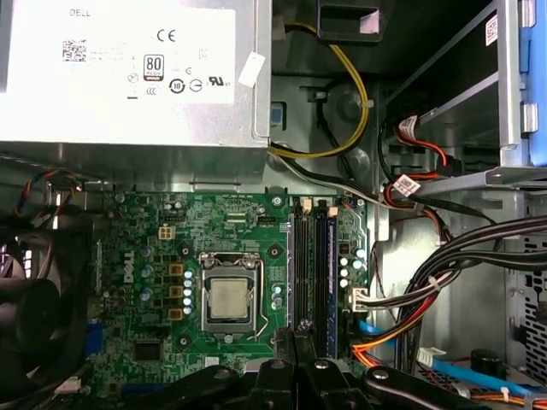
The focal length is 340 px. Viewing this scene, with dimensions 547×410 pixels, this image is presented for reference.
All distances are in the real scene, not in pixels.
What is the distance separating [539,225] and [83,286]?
11.80 inches

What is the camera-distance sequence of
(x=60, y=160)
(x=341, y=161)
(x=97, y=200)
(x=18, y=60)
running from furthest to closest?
1. (x=341, y=161)
2. (x=97, y=200)
3. (x=60, y=160)
4. (x=18, y=60)

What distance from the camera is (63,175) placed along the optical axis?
0.229 m

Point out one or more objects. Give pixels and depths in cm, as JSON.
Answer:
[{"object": "motherboard", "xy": [253, 229], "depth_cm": 28.9}]

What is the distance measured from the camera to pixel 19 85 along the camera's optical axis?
0.144 meters

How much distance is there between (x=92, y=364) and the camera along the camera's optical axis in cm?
27.5

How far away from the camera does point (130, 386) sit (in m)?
0.275

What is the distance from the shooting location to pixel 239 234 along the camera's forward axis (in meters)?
0.288

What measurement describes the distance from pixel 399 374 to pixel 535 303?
0.278m

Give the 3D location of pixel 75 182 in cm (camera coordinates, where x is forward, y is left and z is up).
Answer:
(24.8, 14.5, 2.0)

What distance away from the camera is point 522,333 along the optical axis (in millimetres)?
310

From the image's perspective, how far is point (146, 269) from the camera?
0.903ft

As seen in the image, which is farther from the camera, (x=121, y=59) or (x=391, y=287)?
(x=391, y=287)

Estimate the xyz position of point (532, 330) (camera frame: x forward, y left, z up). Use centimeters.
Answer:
(30.2, -23.4, -10.9)

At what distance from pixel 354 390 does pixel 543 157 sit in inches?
5.36

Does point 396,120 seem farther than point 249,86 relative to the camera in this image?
Yes

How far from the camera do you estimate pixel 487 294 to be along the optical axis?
1.042 feet

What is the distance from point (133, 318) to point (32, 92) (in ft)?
0.644
